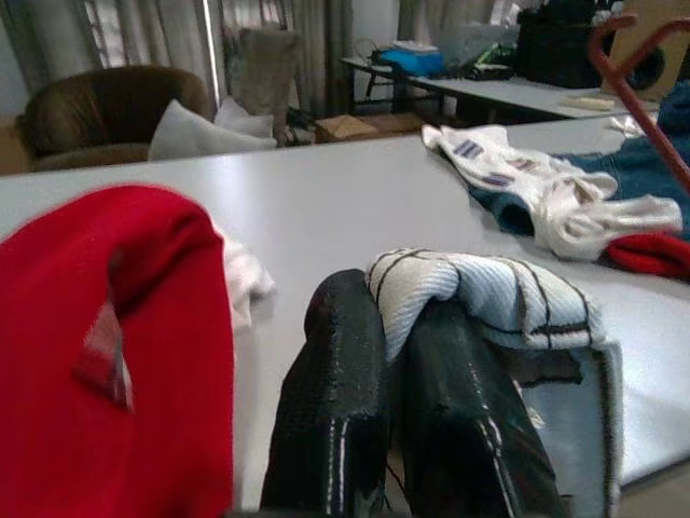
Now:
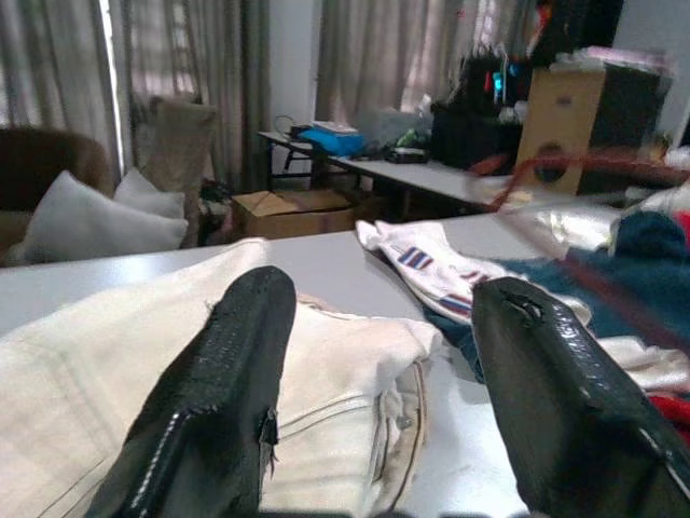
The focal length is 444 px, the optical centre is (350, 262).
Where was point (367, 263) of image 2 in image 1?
[427, 159]
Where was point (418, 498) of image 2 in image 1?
hidden
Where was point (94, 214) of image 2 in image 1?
[199, 135]
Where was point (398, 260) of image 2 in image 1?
[453, 152]
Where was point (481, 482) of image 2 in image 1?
hidden
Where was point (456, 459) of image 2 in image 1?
hidden
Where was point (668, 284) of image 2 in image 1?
out of view
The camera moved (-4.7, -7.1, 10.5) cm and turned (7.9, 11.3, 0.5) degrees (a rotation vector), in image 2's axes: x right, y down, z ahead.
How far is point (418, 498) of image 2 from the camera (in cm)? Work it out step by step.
Match in image 1: hidden, so can't triangulate
Depth by eye ≈ 27.5 cm
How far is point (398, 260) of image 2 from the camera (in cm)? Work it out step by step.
Match in image 1: (453, 152)
Lens distortion: small
With the camera's turn undone = (453, 152) rotated by (-7.9, -11.3, -0.5) degrees = (362, 217)
Parallax in y = 217 − 260 = -43 px
Pixels from centre = 217 − 262 = -45 px
Depth = (focal length × move down − pixels from centre × move ahead) / parallax = (444 × (-7.1) − (-45) × 10.5) / (-43) = (-3152.4 − (-472.5)) / (-43) = -2679.9 / (-43) = 62.3 cm
